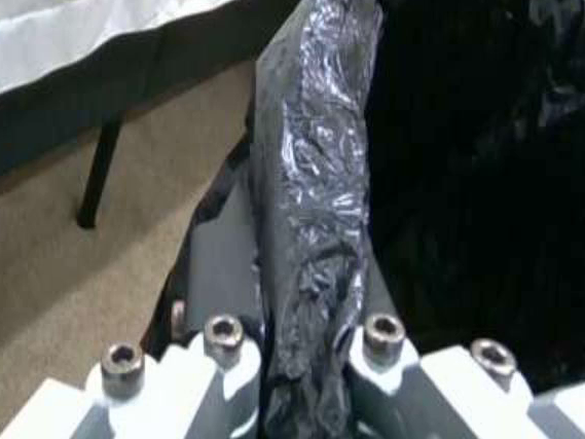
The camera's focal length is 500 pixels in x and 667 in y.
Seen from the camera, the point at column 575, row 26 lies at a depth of 0.185 metres.
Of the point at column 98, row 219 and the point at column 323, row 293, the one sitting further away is the point at column 98, row 219.
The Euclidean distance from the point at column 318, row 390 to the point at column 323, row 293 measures 0.014 metres.
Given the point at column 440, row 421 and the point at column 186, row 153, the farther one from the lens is the point at column 186, row 153.
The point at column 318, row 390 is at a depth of 0.091 metres.
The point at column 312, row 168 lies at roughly 0.108 metres from the camera.
